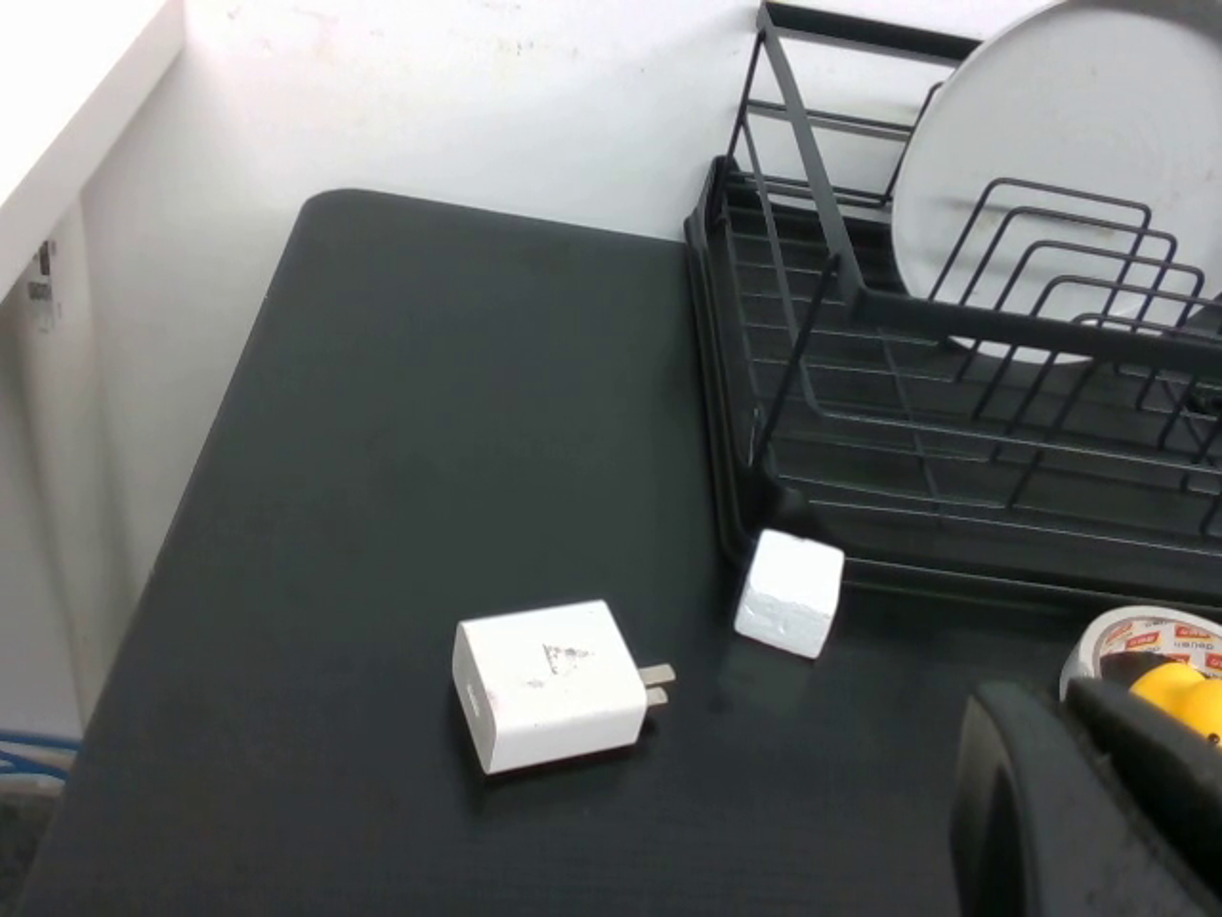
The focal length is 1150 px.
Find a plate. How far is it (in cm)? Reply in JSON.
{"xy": [1093, 96], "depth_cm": 56.5}
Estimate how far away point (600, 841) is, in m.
0.366
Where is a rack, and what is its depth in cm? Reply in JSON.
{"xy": [965, 467], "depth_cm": 53.2}
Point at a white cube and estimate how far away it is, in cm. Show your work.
Location: (791, 591)
Opposite edges: (775, 645), (807, 541)
Apparent span = √((807 − 775)² + (645 − 541)²) = 109 px
True span ≈ 4.1 cm
Depth = focal length × true span / apparent span = 1150 × 4.1 / 109 = 43.3 cm
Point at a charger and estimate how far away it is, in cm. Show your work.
Location: (548, 682)
Opposite edges: (461, 700), (633, 666)
Apparent span = √((633 − 461)² + (700 − 666)²) = 175 px
True span ≈ 5.9 cm
Depth = focal length × true span / apparent span = 1150 × 5.9 / 175 = 38.8 cm
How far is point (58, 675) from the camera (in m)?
0.903
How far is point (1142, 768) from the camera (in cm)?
9.4
